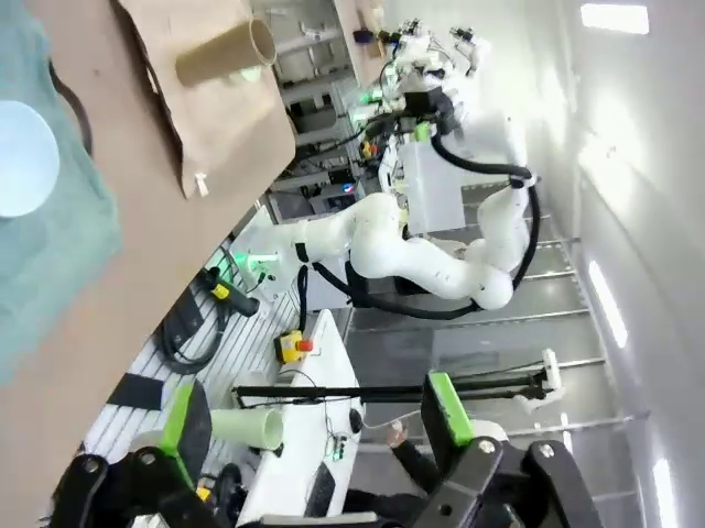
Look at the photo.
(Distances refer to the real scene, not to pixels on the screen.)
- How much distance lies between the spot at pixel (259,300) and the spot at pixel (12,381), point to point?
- Around 0.76 m
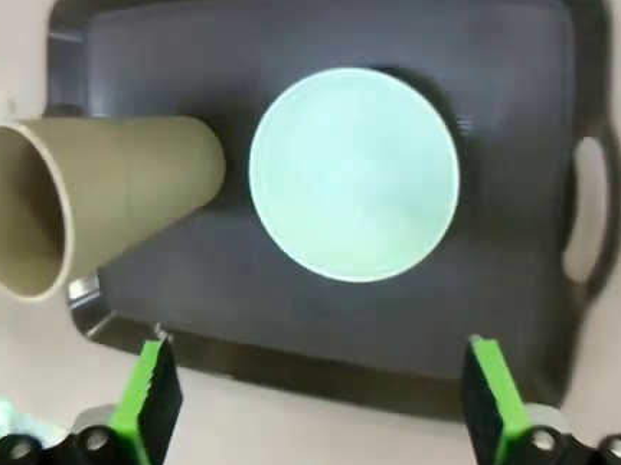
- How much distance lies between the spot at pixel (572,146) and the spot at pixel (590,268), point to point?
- Around 0.07 m
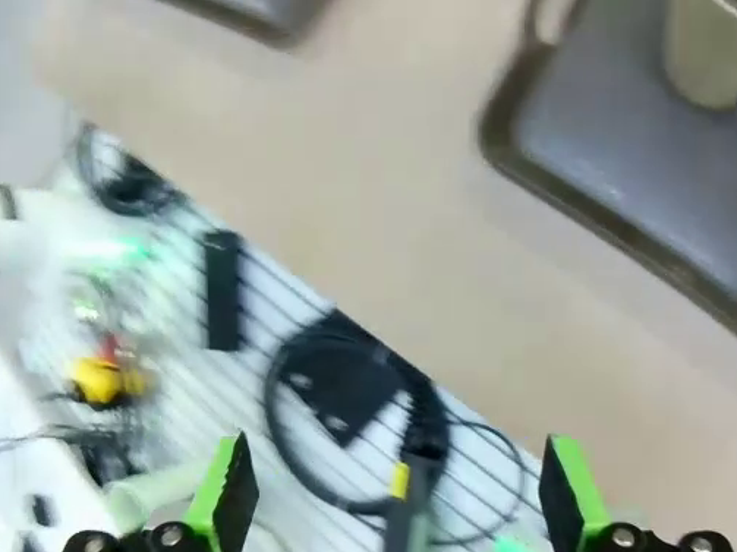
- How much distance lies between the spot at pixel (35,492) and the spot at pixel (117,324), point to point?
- Around 0.40 m
